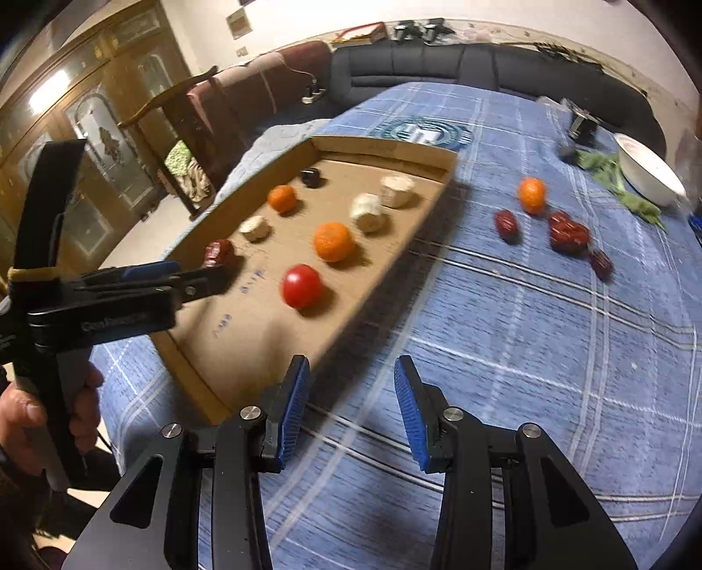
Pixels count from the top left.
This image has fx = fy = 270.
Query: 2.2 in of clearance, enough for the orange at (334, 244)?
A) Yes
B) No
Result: A) Yes
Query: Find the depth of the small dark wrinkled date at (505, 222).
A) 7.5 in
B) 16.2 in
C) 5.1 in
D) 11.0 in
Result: A) 7.5 in
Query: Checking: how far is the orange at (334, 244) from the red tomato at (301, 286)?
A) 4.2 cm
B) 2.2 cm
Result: A) 4.2 cm
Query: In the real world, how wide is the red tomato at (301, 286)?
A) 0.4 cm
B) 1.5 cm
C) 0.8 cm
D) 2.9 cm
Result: D) 2.9 cm
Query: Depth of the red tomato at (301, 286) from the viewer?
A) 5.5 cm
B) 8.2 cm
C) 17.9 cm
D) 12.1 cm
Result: C) 17.9 cm
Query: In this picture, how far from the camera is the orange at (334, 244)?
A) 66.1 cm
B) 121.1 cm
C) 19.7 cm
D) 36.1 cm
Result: C) 19.7 cm
